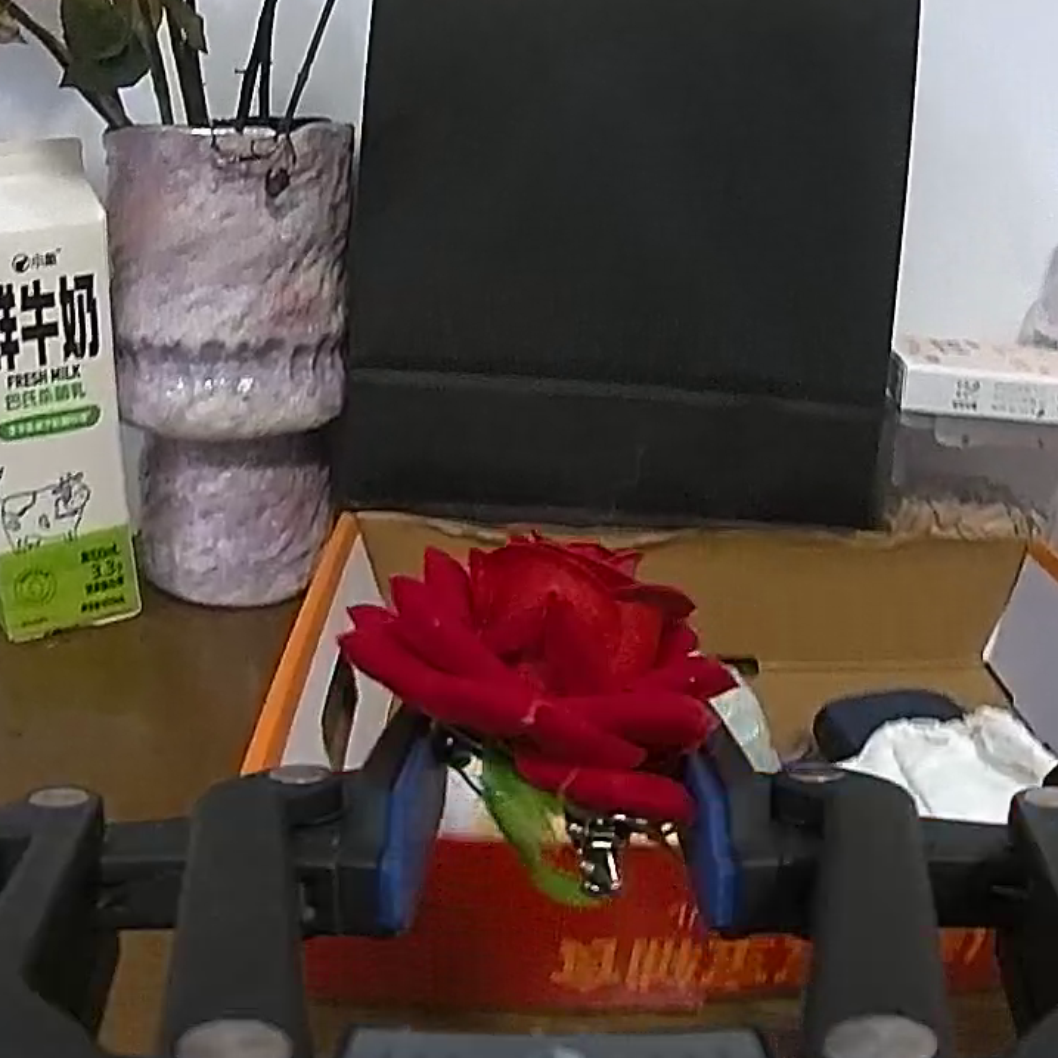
Q: Does sliding the mottled purple vase across to the red fabric rose bring it closer to the camera or take it farther from the camera?
A: closer
Q: right or left: where does the red fabric rose have to go to get to the orange box near (x=831, y=616)?
A: right
Q: Which direction, right or left, gets the red fabric rose over to the mottled purple vase?
A: left
